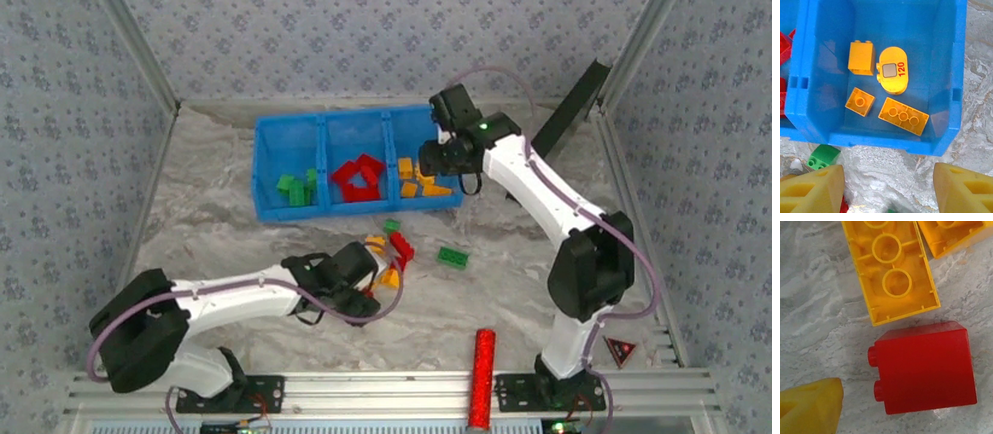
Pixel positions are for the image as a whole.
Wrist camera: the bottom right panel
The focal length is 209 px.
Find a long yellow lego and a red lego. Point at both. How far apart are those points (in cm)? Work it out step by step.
Long yellow lego: at (888, 252), depth ≈ 10.0 cm
Red lego: at (925, 374), depth ≈ 8.7 cm
Gap across the image ≈ 5.7 cm
Depth gap = 10.0 − 8.7 = 1.3 cm
Straight-line distance = √(gap across the image² + depth gap²) = √(5.7² + 1.3²) = 5.8 cm
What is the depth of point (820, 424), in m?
0.074
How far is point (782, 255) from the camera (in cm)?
11.7
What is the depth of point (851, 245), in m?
0.092
